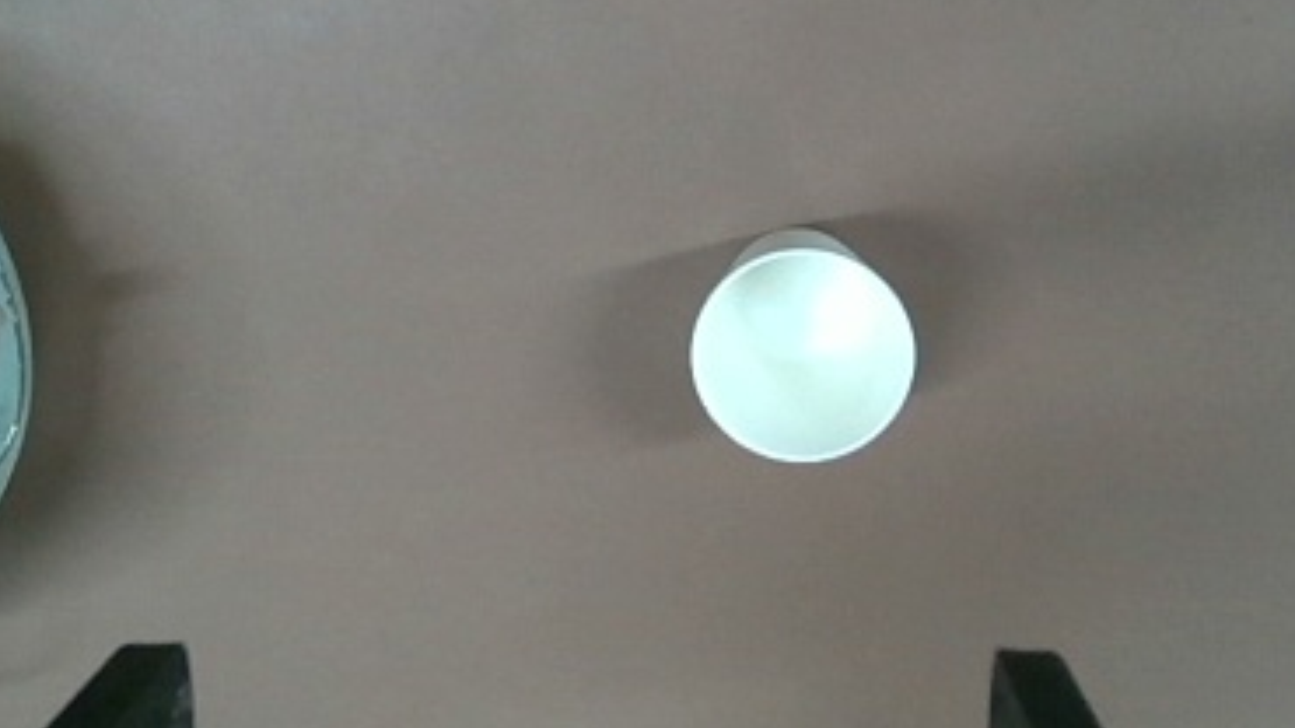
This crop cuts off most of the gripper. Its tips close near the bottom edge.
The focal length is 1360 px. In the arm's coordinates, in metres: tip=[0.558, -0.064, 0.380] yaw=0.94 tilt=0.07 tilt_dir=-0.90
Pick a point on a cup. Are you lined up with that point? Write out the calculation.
Cup: pixel (799, 351)
Where the gripper would land: (669, 213)
Error right in the image ≈ 0.049 m
Error up in the image ≈ -0.045 m
Image right, in the arm's axes = (cos(yaw), sin(yaw)) = (cos(0.94), sin(0.94)) = (0.590, 0.808)
Image up, in the arm's axes = (-sin(yaw), cos(yaw)) = (-0.808, 0.590)
Move = error right × image right + error up × image up = 0.049 × (0.590, 0.808) + (-0.045) × (-0.808, 0.590) = (0.065, 0.013) m
Goal = tip + move = (0.558, -0.064) + (0.065, 0.013) = (0.623, -0.051) m
Length of the move = √(0.065² + 0.013²) = 0.066 m
Lined up (within 0.02 m)? 0.066 ≥ 0.02, so no
